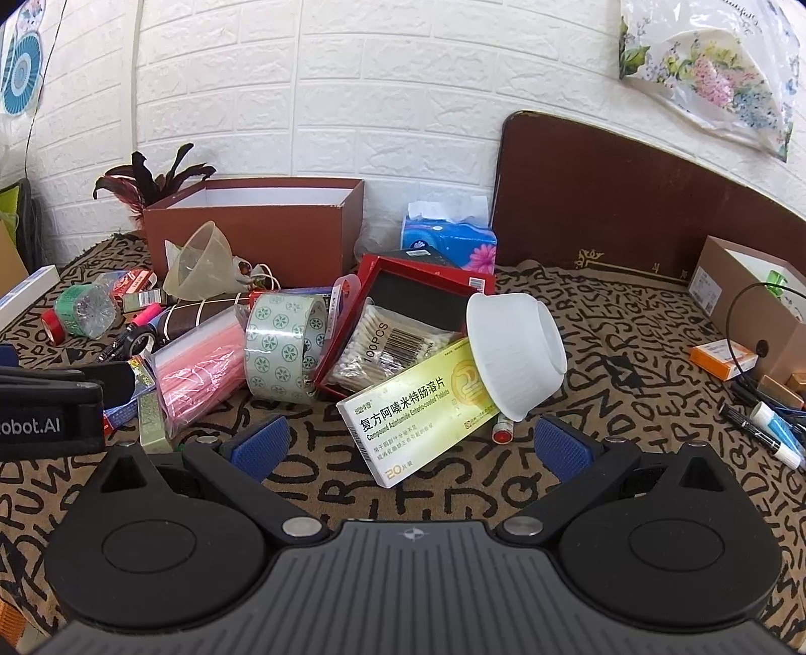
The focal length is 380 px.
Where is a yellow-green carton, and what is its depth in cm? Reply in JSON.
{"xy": [407, 419], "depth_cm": 24.9}
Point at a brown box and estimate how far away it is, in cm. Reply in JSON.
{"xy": [300, 226], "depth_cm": 40.6}
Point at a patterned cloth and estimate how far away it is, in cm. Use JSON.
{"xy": [630, 330], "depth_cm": 44.4}
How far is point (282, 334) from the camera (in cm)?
25.8
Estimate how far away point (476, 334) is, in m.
0.277
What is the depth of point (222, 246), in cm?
33.7
